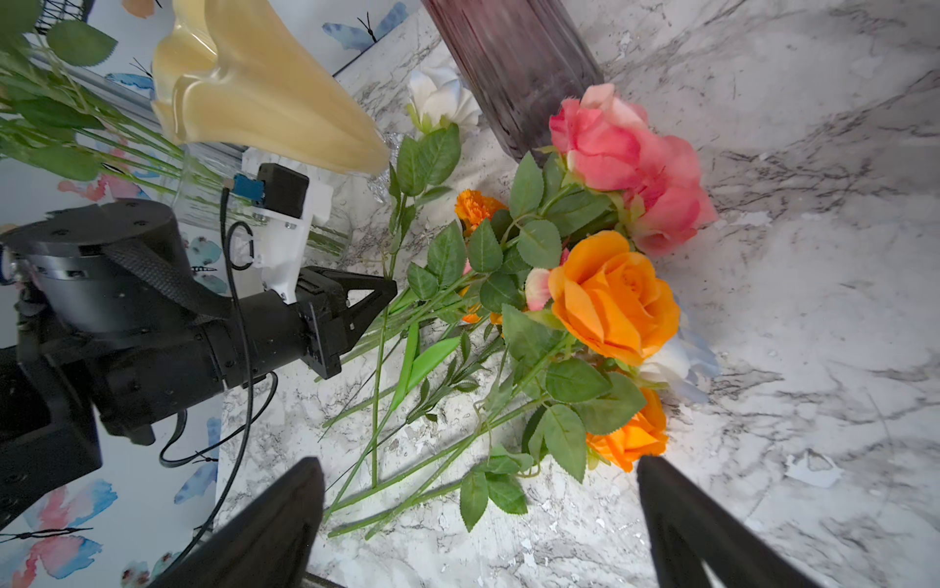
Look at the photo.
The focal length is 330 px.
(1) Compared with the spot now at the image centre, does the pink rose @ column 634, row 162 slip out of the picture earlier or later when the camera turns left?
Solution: earlier
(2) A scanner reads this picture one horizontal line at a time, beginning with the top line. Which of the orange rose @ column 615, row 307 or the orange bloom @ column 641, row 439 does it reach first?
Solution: the orange rose
